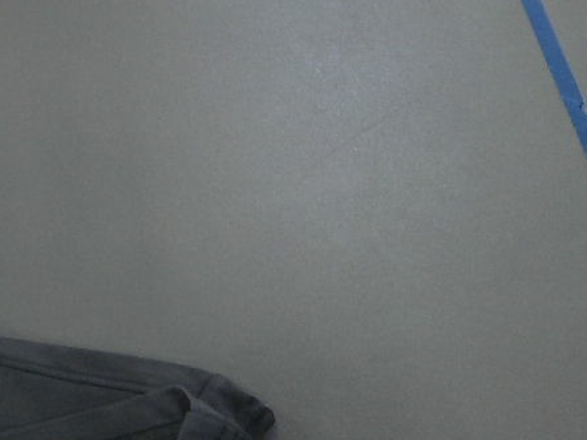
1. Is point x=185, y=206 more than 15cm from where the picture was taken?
yes
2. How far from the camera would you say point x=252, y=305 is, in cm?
roughly 28.6cm
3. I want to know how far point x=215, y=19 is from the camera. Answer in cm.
roughly 34.2cm
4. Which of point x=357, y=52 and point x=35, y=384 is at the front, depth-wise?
point x=35, y=384
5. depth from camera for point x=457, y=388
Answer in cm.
roughly 27.1cm
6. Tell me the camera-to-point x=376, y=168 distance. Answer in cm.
roughly 30.9cm
